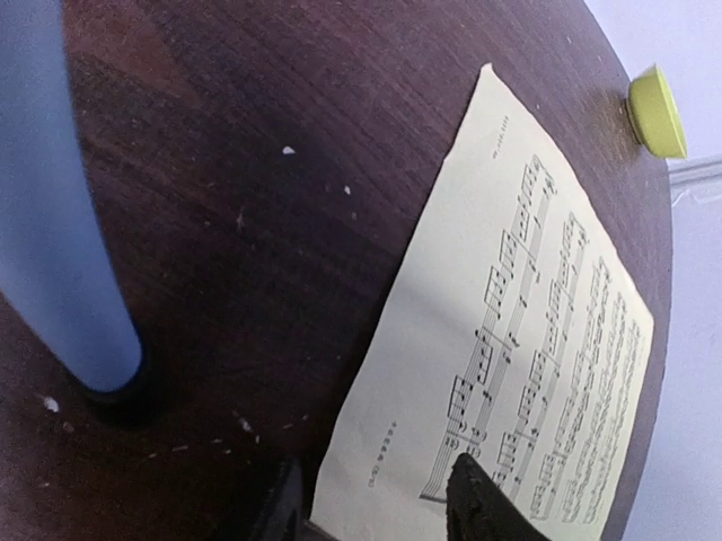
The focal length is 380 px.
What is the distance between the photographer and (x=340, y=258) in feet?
0.36

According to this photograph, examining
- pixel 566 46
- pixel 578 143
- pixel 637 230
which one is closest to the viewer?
pixel 578 143

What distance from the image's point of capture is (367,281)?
4.52 inches

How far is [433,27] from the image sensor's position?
147 millimetres

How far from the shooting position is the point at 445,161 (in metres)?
0.14

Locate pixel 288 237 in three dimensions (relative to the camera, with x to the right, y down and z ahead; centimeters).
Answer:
(-2.1, -0.8, 10.1)

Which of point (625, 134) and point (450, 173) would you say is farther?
point (625, 134)

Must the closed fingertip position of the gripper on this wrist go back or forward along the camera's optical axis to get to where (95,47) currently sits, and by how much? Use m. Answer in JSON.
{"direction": "back", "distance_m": 0.021}

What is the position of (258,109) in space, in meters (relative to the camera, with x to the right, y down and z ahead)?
(-0.030, -0.044, 0.098)

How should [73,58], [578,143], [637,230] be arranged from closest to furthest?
1. [73,58]
2. [578,143]
3. [637,230]

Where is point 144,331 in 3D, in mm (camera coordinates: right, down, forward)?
(-51, 15, 78)

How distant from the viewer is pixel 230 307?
0.297 feet

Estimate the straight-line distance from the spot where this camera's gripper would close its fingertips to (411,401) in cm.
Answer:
3.2

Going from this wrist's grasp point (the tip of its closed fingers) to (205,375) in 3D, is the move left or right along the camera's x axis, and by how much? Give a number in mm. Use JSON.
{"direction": "left", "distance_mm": 41}

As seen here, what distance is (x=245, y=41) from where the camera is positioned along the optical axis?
0.10 meters

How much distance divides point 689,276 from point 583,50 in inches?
14.69

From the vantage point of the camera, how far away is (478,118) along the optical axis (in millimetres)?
154

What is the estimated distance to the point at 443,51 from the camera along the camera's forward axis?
0.486 feet

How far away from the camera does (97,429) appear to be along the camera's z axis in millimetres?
68

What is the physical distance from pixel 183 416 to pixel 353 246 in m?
0.07

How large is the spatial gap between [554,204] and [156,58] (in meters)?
0.19

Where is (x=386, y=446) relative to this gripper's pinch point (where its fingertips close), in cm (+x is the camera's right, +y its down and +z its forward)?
(0.5, 0.2, 2.0)

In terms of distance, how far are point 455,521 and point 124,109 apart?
13.4 cm

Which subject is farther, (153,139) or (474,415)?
(474,415)

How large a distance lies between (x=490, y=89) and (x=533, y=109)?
1.61 inches

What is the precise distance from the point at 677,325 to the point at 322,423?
1.742ft

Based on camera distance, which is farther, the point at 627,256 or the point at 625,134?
the point at 625,134
